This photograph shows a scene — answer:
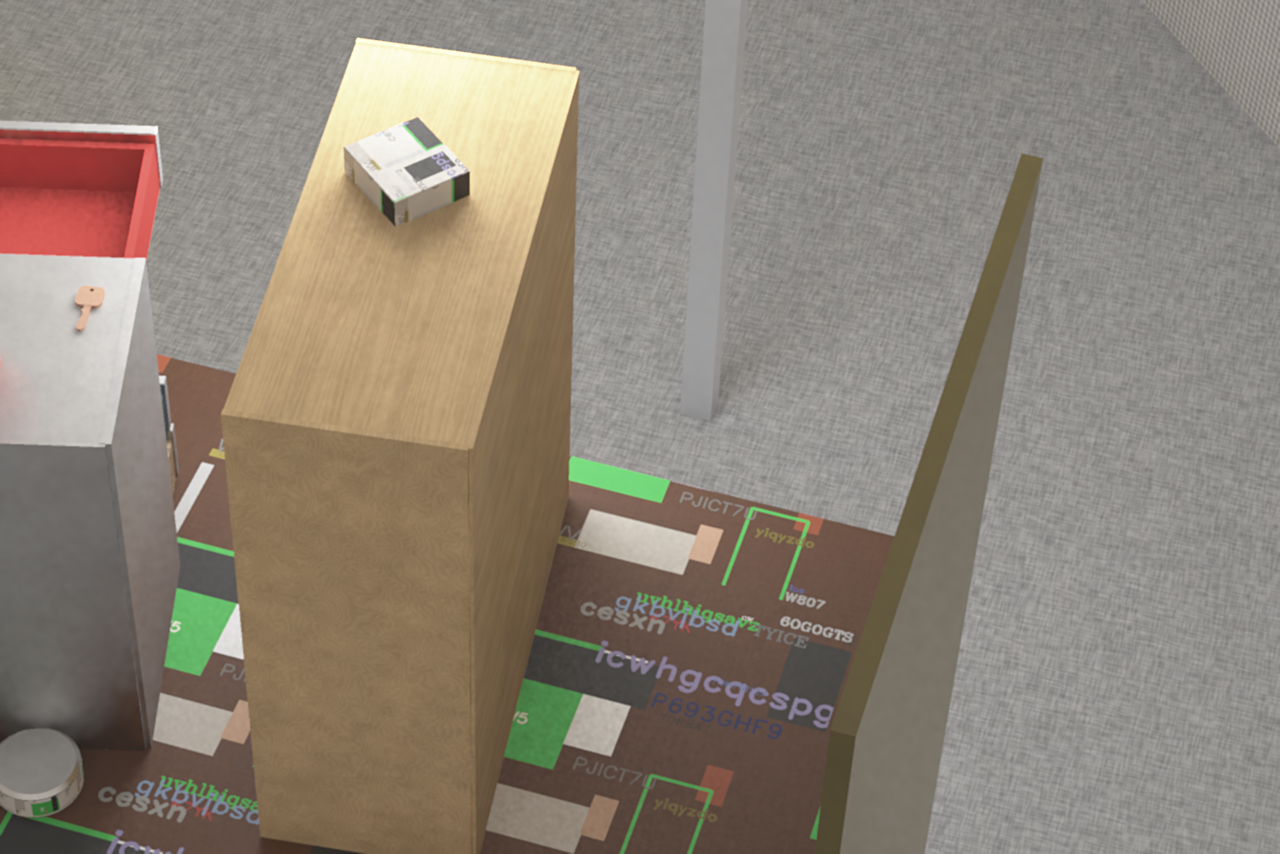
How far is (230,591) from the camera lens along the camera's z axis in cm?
309.4

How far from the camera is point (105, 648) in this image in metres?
2.843

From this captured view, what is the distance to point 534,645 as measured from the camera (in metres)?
3.060

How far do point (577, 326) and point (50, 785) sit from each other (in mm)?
1652

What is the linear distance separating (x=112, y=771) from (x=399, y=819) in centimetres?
30.0

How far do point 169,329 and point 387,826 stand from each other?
1656mm

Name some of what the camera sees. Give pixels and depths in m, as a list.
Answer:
- key (88, 301): 2.761 m
- can (39, 772): 2.890 m

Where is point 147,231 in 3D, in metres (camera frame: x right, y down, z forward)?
(-0.465, -0.185, 2.925)

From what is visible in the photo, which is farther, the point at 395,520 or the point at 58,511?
the point at 58,511

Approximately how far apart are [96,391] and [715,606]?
2.351 ft

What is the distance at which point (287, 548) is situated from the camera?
2582mm

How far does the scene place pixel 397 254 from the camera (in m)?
2.611

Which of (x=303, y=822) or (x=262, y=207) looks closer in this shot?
(x=303, y=822)

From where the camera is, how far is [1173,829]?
382.3 cm

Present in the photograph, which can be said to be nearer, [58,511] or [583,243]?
[58,511]

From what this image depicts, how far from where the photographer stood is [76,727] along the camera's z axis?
2.929m

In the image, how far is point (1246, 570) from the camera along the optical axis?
4.120 meters

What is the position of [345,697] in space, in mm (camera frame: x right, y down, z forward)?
(-258, 237, 2716)
